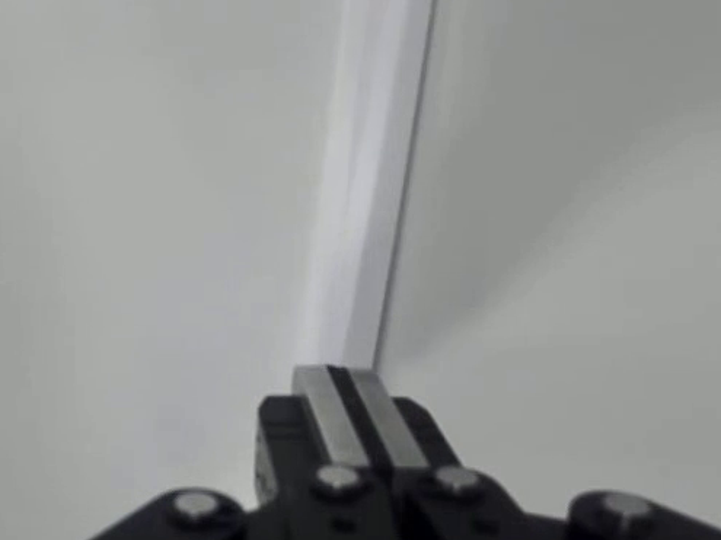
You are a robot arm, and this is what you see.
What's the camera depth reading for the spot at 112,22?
It's roughly 6.3 in from the lens.
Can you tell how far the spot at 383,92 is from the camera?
6.8 in from the camera.
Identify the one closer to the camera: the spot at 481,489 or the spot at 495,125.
The spot at 481,489 is nearer.
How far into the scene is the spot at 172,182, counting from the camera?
Its depth is about 6.6 in.
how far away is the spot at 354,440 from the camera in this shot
5.5 in.
